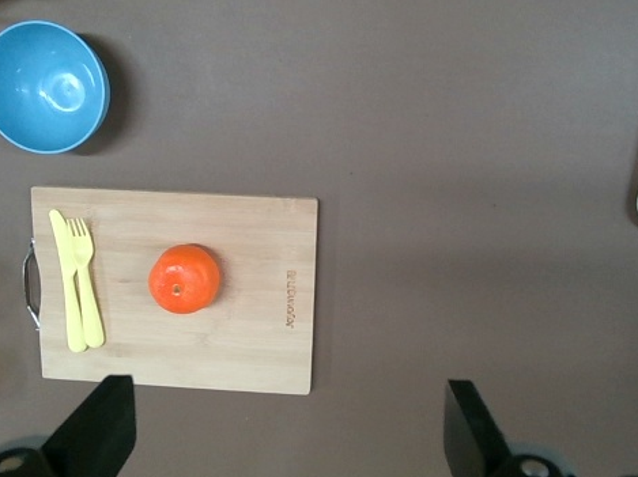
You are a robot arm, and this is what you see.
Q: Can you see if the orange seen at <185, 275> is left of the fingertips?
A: yes
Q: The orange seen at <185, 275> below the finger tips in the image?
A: No.
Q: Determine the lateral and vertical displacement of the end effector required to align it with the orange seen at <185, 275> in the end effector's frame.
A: Shift 136 millimetres to the left and 41 millimetres down.
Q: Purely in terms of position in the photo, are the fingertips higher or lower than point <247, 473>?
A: In the photo, the fingertips appear higher than point <247, 473>.
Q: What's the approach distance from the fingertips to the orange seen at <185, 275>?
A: About 389 millimetres, forward only.
